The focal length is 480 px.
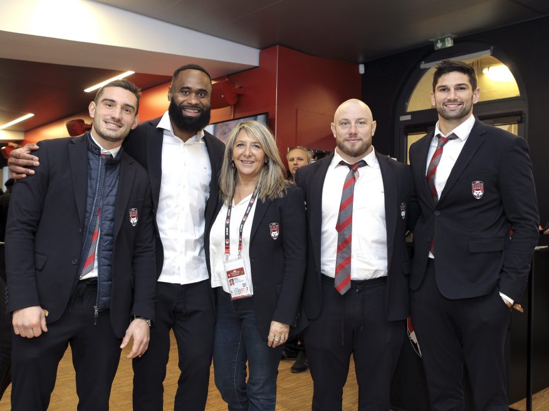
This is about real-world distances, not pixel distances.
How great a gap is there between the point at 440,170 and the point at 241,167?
975mm

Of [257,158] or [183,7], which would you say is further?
[183,7]

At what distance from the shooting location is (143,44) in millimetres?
5357

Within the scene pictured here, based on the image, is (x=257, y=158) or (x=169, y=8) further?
(x=169, y=8)

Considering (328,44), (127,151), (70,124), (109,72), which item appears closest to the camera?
(127,151)

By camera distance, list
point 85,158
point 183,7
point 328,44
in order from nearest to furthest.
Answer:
1. point 85,158
2. point 183,7
3. point 328,44

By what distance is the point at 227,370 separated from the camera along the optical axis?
2.32 m

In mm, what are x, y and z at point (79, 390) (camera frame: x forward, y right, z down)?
(2089, -846, 804)

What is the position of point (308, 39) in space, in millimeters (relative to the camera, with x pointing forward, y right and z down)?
(5976, 425, -2067)

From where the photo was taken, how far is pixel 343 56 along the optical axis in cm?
674

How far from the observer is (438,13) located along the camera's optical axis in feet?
16.9

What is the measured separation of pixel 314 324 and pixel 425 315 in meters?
0.54

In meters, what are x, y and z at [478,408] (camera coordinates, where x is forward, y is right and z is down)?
(2.27, 0.96, 0.96)

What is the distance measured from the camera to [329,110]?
6882 mm

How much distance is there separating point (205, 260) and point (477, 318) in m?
1.31

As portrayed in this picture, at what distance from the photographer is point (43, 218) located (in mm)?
2005

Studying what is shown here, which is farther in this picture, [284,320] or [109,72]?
[109,72]

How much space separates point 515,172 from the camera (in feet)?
7.17

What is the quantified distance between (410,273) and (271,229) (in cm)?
74

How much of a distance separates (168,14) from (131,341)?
365cm

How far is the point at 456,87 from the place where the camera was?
2354mm

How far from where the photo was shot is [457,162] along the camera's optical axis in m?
2.27

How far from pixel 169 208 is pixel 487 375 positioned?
5.56ft
